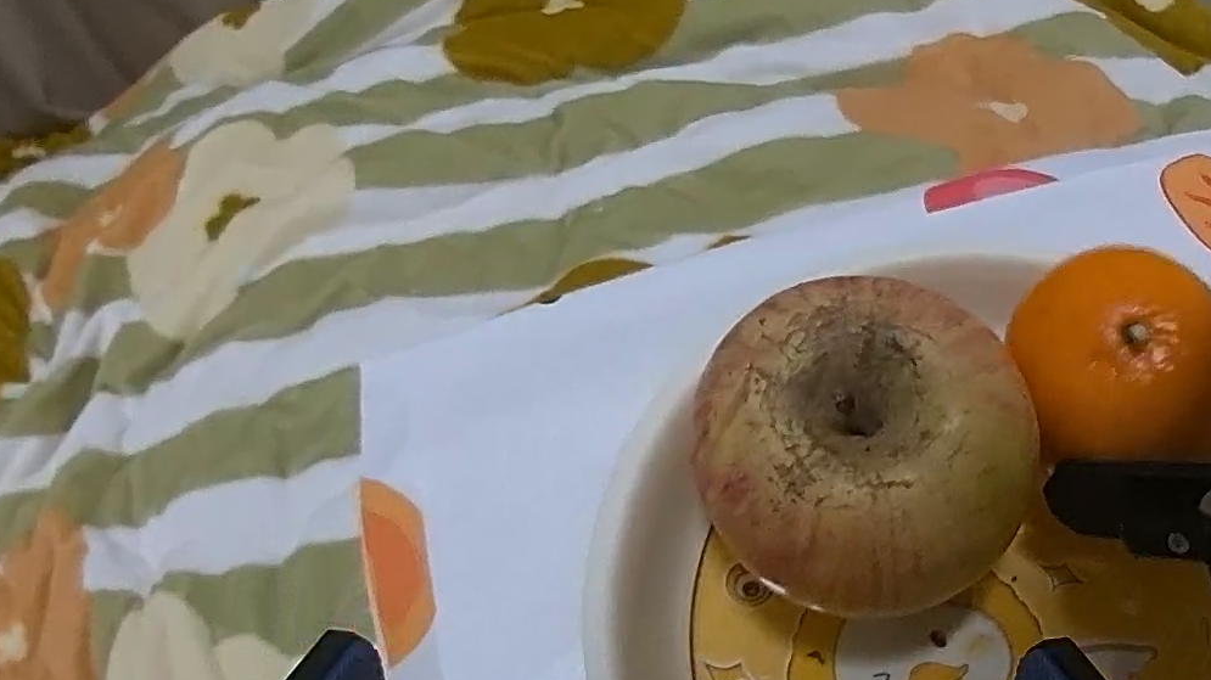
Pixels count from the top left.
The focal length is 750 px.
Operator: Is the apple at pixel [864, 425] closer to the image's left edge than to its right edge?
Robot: no
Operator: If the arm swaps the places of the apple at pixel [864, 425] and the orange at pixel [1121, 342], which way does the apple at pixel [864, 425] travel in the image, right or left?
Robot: right
